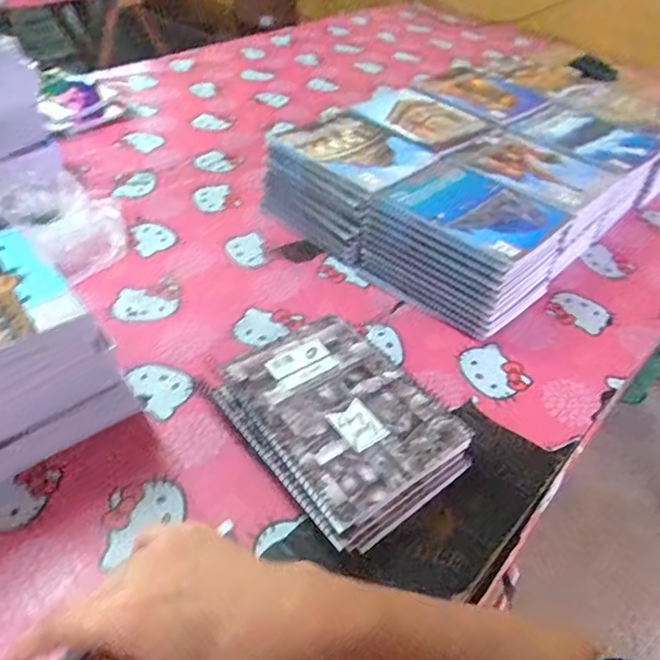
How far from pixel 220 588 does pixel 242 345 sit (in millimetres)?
408

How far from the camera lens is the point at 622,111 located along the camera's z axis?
3.316 feet

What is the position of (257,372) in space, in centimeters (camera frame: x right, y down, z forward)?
(-7.1, 4.2, 55.3)

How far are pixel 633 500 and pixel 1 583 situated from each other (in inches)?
64.67

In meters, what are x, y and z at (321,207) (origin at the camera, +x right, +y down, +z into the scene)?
(-0.012, -0.170, 0.778)

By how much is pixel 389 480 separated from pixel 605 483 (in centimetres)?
140.6

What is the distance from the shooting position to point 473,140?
0.835m

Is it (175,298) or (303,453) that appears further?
(175,298)

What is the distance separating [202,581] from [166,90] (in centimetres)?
118.9

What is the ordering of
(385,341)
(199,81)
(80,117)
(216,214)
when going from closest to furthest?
1. (385,341)
2. (216,214)
3. (80,117)
4. (199,81)

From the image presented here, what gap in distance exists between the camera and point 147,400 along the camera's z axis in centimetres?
59.5

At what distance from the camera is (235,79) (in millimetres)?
1293

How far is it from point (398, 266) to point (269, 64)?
2.989 ft

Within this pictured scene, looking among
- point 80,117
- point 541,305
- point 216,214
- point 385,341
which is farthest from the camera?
point 80,117

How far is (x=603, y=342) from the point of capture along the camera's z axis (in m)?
0.715

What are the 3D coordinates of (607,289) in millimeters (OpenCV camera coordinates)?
(417, -62, 845)

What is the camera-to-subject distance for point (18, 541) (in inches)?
18.85

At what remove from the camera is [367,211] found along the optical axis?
723 mm

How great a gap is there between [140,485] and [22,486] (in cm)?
10.5

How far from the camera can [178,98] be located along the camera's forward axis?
1.205 metres

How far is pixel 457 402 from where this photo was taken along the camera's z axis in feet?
2.052

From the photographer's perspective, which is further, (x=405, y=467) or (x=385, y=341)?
(x=385, y=341)

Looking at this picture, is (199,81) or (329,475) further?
(199,81)
